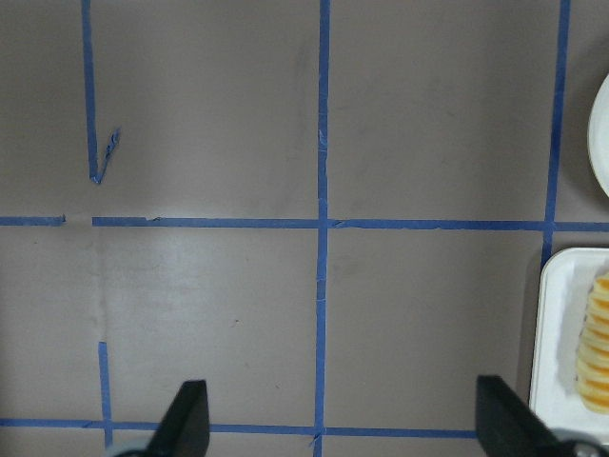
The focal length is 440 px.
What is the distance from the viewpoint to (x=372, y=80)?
44.9 centimetres

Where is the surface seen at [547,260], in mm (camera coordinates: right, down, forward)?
(255, 37, 471)

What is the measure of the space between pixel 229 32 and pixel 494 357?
44.9 cm

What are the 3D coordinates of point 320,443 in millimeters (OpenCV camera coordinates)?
(11, 253, 510)

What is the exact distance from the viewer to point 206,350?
0.50 metres

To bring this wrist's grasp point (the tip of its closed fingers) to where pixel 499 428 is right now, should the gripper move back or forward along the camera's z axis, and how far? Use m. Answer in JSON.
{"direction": "back", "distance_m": 0.032}

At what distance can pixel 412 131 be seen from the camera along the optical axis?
0.46 m

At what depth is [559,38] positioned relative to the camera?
1.435 ft

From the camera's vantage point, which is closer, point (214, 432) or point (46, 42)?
point (46, 42)

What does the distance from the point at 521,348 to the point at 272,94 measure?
38.7 centimetres

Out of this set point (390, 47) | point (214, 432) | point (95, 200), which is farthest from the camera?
point (214, 432)

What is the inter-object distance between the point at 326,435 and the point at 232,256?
0.24 metres

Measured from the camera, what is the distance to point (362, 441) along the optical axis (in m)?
0.51

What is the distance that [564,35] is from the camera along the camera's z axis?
0.44 m

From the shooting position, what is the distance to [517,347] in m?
0.49

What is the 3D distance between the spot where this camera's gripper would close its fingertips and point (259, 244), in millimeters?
328

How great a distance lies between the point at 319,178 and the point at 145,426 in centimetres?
35.3

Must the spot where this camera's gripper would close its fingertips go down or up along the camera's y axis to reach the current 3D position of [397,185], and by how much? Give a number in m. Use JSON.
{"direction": "up", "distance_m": 0.103}

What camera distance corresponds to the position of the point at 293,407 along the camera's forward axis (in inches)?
19.86

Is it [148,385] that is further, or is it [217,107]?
[148,385]

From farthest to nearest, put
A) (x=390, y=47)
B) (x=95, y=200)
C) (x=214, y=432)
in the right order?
(x=214, y=432)
(x=95, y=200)
(x=390, y=47)

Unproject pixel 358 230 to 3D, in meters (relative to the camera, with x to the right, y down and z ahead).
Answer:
(0.052, 0.006, 0.473)

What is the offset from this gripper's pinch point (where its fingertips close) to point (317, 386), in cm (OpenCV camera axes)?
(-0.3, 12.2, 34.0)

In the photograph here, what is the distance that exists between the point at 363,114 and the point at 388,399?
31.7 cm

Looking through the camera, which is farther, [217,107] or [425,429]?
[425,429]

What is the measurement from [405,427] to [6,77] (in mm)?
581

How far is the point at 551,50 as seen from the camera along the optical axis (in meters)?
0.44
